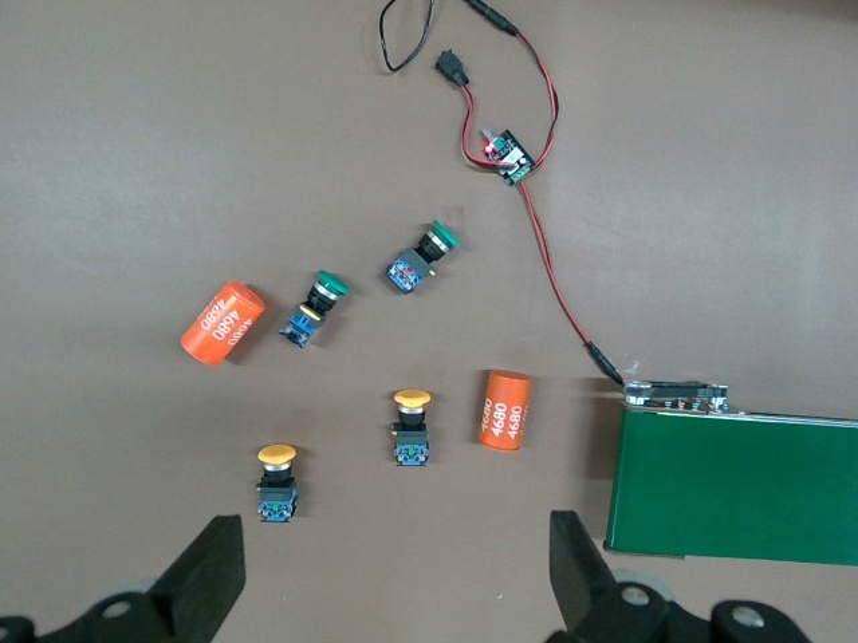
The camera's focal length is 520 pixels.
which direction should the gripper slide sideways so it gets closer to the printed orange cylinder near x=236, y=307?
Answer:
Left.
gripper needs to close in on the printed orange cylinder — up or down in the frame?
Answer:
Up.
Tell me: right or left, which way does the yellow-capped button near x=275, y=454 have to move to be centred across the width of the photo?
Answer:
Right.
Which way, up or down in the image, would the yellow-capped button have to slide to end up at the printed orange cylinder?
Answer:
Up.
